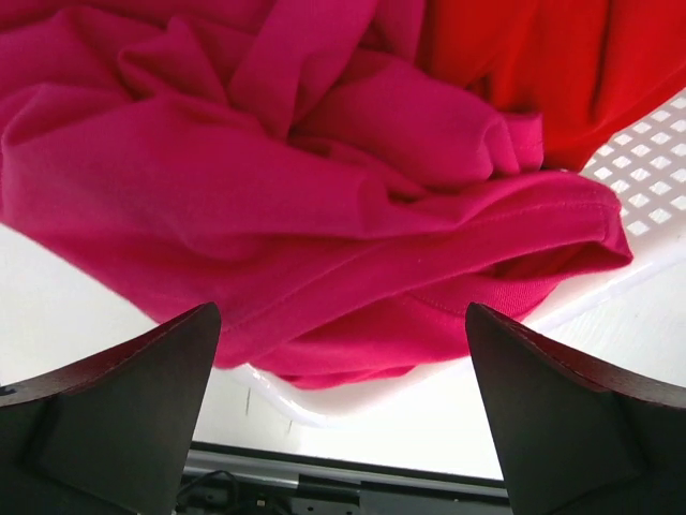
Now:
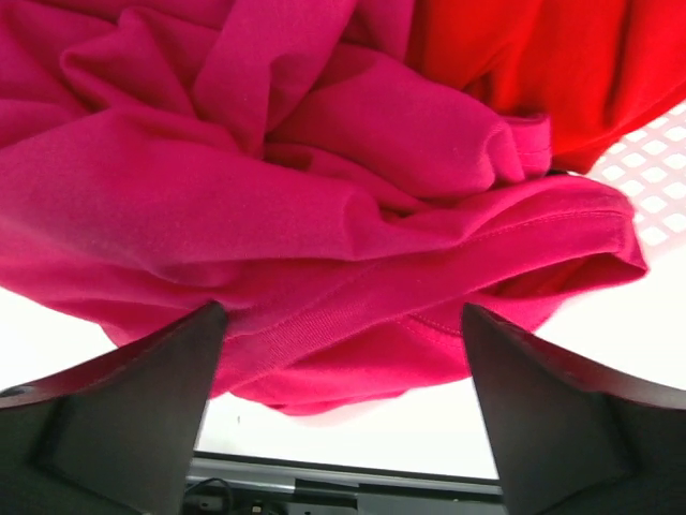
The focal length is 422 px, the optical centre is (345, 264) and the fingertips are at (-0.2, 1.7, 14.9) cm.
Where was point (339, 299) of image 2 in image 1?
[347, 274]
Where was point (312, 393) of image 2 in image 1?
[325, 365]
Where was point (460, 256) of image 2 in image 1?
[459, 240]
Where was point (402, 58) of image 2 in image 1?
[412, 60]
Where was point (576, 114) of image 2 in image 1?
[564, 113]
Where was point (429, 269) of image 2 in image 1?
[431, 250]
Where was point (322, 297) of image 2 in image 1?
[331, 272]
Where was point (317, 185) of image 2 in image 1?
[334, 169]
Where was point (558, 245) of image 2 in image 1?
[550, 232]
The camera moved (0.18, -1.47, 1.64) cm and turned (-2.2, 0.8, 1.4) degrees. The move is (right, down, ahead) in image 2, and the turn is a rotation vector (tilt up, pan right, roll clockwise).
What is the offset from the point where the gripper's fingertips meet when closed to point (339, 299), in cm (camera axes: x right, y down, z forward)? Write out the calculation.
Same point in image 1: (347, 274)
Lens distortion: small
With the camera's turn undone = (347, 274) rotated by (2.2, -0.8, -1.4) degrees = (341, 258)
Disparity in y = 258 − 299 = -41 px
Pixels from centre = 258 − 264 = -6 px
Depth = (focal length × move down − pixels from centre × move ahead) ÷ disparity = (422 × (-1.47) − (-6) × 1.64) ÷ (-41) = (-620.34 − (-9.84)) ÷ (-41) = -610.5 ÷ (-41) = 14.9 cm
Right of the camera = (x − centre x) × depth ÷ focal length = (339 − 345) × 14.9 ÷ 422 = -0.2 cm
Down from the camera = (y − centre y) × depth ÷ focal length = (299 − 264) × 14.9 ÷ 422 = 1.2 cm
From the fingertips = (right, down, depth) − fingertips = (-0.2, 1.2, 14.9) − (-0.2, 1.7, 14.9) = (0.0, -0.5, 0.0) cm
Between the fingers? yes
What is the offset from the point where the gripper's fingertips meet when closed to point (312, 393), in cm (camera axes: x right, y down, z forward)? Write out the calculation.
Same point in image 1: (325, 365)
Lens distortion: small
With the camera's turn undone = (325, 365) rotated by (2.2, -0.8, -1.4) degrees = (322, 349)
Disparity in y = 349 − 393 = -44 px
Pixels from centre = 349 − 264 = 85 px
Depth = (focal length × move down − pixels from centre × move ahead) ÷ disparity = (422 × (-1.47) − 85 × 1.64) ÷ (-44) = (-620.34 − 139.4) ÷ (-44) = -759.74 ÷ (-44) = 17.3 cm
Right of the camera = (x − centre x) × depth ÷ focal length = (312 − 345) × 17.3 ÷ 422 = -1.4 cm
Down from the camera = (y − centre y) × depth ÷ focal length = (393 − 264) × 17.3 ÷ 422 = 5.3 cm
From the fingertips = (right, down, depth) − fingertips = (-1.4, 5.3, 17.3) − (-0.2, 1.7, 14.9) = (-1.2, 3.6, 2.4) cm
Between the fingers? no
